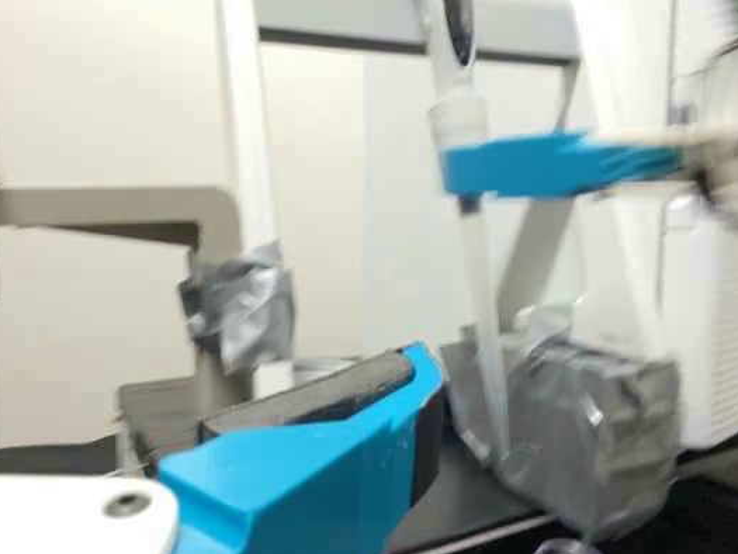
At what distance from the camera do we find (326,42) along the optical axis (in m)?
0.401

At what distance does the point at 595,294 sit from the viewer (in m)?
0.471

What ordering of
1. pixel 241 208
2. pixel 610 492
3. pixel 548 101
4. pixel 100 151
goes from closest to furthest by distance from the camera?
pixel 241 208
pixel 610 492
pixel 548 101
pixel 100 151

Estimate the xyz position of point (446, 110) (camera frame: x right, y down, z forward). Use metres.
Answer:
(0.047, -0.102, 0.377)

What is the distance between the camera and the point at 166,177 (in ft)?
3.074

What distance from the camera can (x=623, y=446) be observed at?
433 mm

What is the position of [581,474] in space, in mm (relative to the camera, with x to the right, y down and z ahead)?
(146, 136, 429)

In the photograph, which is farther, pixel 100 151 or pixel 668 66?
pixel 100 151

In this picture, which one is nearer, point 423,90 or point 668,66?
point 668,66

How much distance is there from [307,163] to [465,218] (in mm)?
683

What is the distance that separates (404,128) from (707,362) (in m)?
0.364

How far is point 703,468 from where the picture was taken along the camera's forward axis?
0.564 metres

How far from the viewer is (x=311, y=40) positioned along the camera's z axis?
39.6 centimetres

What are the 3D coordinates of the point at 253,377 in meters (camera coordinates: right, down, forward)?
(-0.061, 0.053, 0.323)

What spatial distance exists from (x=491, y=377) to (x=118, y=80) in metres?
0.723

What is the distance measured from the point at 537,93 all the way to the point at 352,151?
22.79 inches

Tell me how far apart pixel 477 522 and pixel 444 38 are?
328 mm

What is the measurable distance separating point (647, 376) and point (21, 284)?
0.838m

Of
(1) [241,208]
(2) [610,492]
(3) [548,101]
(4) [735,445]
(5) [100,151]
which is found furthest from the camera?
(5) [100,151]

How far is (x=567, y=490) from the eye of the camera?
43.9cm

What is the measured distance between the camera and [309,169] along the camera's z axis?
1.045m

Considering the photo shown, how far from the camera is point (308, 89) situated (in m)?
1.034
